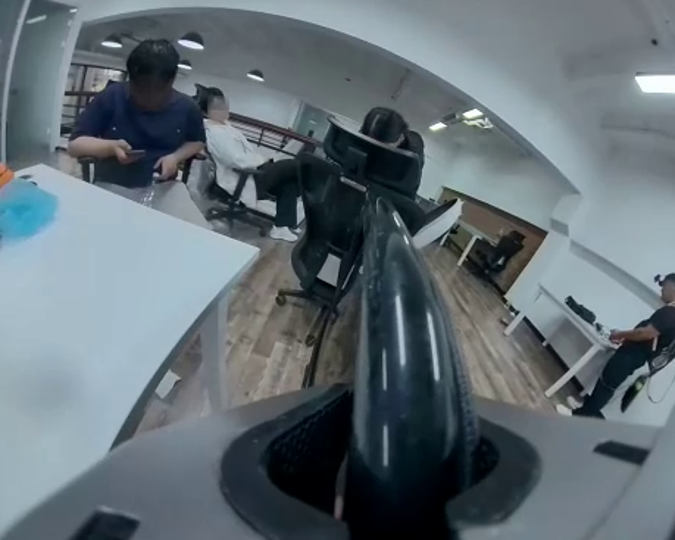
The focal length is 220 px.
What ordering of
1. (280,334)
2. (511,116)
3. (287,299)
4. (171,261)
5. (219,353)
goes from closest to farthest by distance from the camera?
(171,261)
(219,353)
(280,334)
(287,299)
(511,116)

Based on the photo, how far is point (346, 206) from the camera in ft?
2.65

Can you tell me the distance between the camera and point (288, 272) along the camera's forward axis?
182.7 cm

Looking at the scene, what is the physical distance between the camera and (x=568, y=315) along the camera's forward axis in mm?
1471

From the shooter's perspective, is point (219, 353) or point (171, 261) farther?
point (219, 353)

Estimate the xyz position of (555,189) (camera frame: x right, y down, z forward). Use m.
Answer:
(3.627, -1.436, 2.582)

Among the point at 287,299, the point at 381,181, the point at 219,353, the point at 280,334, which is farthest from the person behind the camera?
the point at 287,299

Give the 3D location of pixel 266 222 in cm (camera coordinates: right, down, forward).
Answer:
(-76.0, -50.1, 235.4)

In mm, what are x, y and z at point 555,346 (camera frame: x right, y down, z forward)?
(2960, 1076, 2096)

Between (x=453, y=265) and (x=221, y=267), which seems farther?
(x=453, y=265)

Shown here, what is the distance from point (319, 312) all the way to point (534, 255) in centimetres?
360.3

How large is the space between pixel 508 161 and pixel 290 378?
569.5 cm

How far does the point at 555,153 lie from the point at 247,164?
352.7 cm

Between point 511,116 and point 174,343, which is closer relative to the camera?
point 174,343

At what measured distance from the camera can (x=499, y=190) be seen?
3924 millimetres

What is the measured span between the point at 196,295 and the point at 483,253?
15.036ft

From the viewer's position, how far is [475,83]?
1.70 m

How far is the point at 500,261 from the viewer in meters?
3.34

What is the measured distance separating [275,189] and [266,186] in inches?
4.63

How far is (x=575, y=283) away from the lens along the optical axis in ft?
6.63

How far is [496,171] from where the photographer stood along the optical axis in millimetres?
4100

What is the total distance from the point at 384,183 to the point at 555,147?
309.5 cm

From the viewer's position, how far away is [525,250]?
302.9cm
